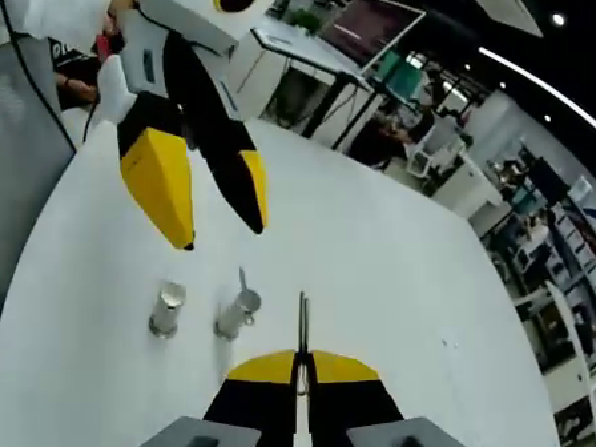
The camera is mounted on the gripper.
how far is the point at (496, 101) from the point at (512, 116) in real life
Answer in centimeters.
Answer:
Roughly 45.3 centimeters.
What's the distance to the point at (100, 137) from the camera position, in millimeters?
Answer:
Roughly 307 millimeters.
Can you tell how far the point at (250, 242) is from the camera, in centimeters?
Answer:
Roughly 33.5 centimeters.
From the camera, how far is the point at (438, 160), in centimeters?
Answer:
Roughly 311.6 centimeters.
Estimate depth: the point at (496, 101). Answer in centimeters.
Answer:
Roughly 435.7 centimeters.
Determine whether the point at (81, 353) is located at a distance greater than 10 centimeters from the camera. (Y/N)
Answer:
Y.
